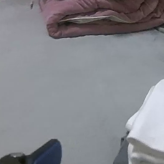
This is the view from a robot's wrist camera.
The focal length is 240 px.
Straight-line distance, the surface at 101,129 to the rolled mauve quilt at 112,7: 509 millimeters.
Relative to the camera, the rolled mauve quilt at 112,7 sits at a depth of 794 millimeters.
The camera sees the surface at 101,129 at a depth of 426 millimeters.
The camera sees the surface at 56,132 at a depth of 419 millimeters.
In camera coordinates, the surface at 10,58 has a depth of 652 millimeters.
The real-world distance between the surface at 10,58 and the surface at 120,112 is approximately 360 millimeters.
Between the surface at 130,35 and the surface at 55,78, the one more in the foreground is the surface at 55,78.
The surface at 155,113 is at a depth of 316 millimeters.
